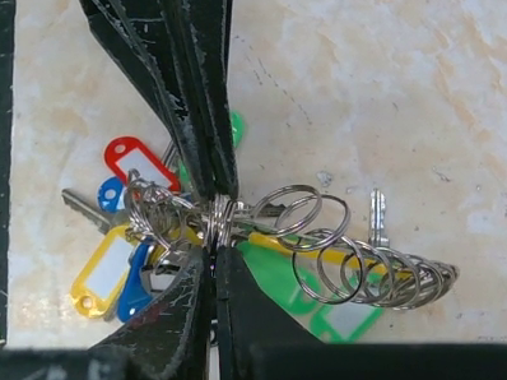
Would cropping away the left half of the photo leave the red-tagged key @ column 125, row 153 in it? no
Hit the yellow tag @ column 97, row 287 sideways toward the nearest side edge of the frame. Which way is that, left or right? left
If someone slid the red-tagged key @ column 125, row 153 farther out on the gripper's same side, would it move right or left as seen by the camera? left
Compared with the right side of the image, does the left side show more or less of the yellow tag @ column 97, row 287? more
